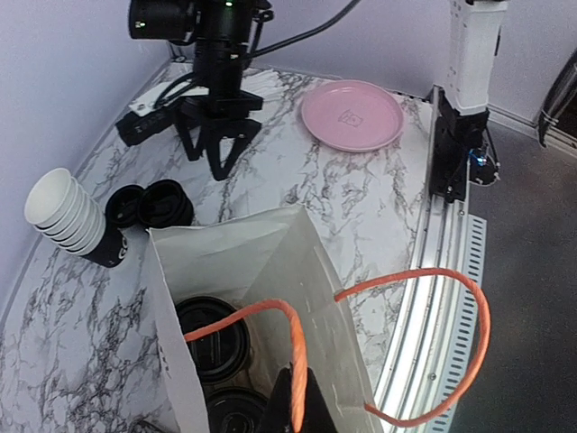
- What's the depth of the point at (393, 301) in this frame? Answer in metres. A rough figure will do. Just the number.
= 0.42
- Please tell me the depth of the point at (332, 222) as seen from the camera. Answer in metres. A rough figure will do. Just the number.
= 0.48
- Please tell me the depth of the point at (521, 225) as seen from the camera. Answer in metres. A rough figure will do. Just the number.
= 0.45
- Quick sanity check: the point at (106, 221) more than 0.2 m out from the camera? Answer yes or no.
= yes
- For this image, is the point at (300, 12) less than 1.2 m away from the camera? Answer yes or no.
= yes
- So how far is the point at (521, 225) from the point at (336, 252)? Answer in metres. A rough figure will do. Just the number.
= 0.36
- How far apart are the point at (393, 301) and the point at (300, 12) in real space, point to point? Answer in metres. A rough figure will do. Just the number.
= 0.63
